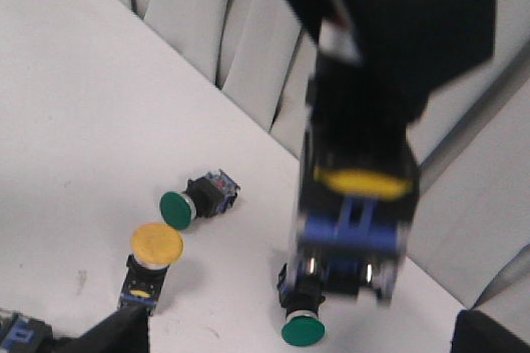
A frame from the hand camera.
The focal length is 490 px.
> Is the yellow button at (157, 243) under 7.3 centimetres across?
Yep
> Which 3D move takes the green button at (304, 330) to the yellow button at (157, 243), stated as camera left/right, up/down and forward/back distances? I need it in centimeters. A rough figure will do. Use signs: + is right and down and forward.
-11, -8, -7
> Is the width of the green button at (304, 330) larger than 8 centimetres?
Nope
